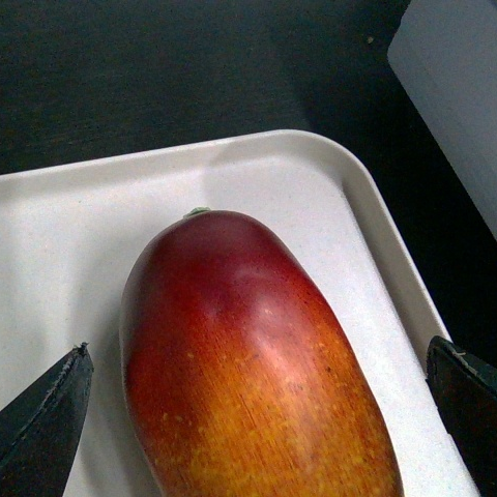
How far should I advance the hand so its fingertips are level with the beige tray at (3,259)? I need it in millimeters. 63 mm
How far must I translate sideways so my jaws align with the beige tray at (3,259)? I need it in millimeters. left: 92 mm
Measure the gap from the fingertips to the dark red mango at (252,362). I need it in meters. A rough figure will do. 0.01 m
